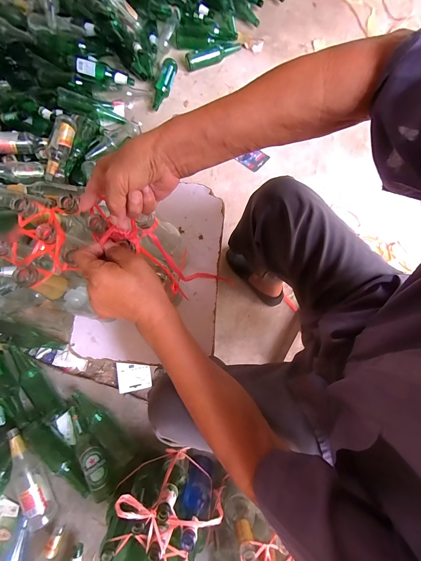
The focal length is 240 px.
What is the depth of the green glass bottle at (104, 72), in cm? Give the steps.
Edges: (73, 61), (134, 83)
Real span: about 26.4 cm
Apparent span = sqrt((134 - 73)^2 + (83 - 61)^2) = 65 px
Distance = focal length * real span / apparent span = 240 * 26.4 / 65 = 97.5 cm
